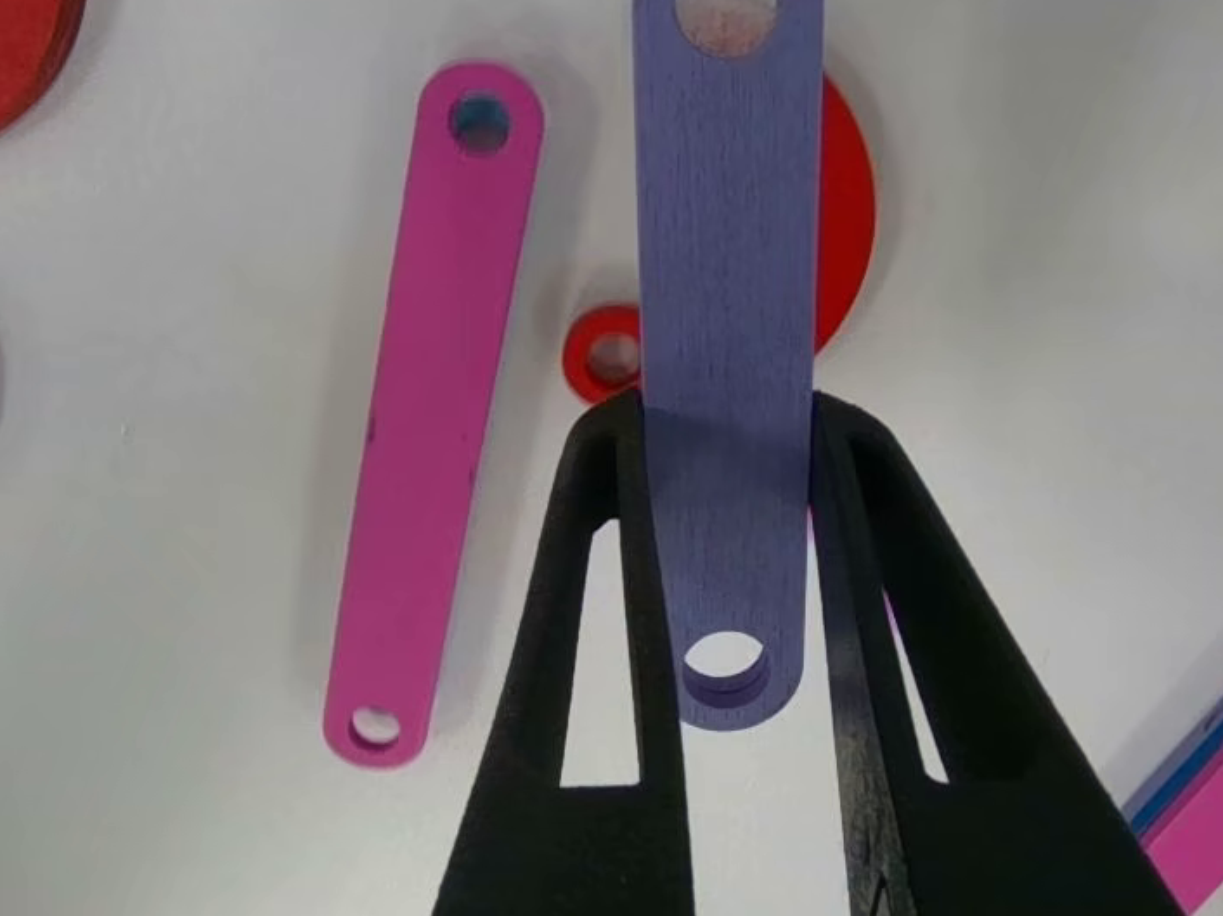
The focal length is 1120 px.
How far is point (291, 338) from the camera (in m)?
0.196
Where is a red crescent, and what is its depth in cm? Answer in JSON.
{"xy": [846, 210], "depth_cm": 18.7}
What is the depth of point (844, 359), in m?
0.200
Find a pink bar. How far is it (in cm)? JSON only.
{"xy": [435, 409], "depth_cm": 19.0}
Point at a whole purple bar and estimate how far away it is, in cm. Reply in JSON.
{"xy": [726, 298], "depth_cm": 12.1}
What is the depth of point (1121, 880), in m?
0.072
